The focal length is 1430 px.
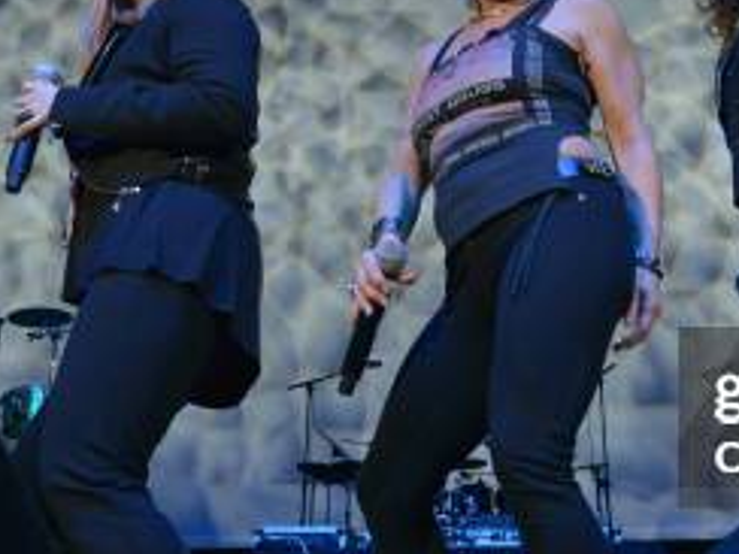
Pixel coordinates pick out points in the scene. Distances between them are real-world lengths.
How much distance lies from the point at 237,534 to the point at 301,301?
102 cm

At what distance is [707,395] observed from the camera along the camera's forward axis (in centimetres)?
442

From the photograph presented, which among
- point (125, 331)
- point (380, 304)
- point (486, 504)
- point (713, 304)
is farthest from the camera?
point (713, 304)

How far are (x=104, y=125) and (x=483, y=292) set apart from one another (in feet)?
1.77

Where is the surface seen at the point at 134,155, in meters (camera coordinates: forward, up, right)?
(1.81, 0.15, -0.29)

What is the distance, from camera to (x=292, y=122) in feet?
21.4

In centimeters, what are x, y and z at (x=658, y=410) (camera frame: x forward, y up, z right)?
(610, -57, 124)

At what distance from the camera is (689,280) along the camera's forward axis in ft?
20.4

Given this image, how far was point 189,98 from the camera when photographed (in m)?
1.76

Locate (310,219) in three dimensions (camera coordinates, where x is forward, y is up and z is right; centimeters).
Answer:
(642, 26, -26)

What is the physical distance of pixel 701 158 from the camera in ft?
20.7

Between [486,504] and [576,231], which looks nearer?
[576,231]

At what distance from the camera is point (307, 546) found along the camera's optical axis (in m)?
4.73

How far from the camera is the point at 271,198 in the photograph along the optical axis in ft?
21.2

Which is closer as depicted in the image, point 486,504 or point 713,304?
point 486,504

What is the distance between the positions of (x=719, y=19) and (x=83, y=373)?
111cm

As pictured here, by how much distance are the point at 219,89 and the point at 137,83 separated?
4.4 inches

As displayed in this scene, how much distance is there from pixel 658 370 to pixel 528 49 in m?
4.37

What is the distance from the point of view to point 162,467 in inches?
246

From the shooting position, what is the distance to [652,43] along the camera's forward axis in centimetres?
641

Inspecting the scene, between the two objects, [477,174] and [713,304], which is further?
[713,304]

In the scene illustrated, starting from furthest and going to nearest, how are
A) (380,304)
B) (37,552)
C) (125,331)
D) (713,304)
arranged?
(713,304) > (380,304) > (125,331) > (37,552)

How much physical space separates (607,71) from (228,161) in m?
0.58
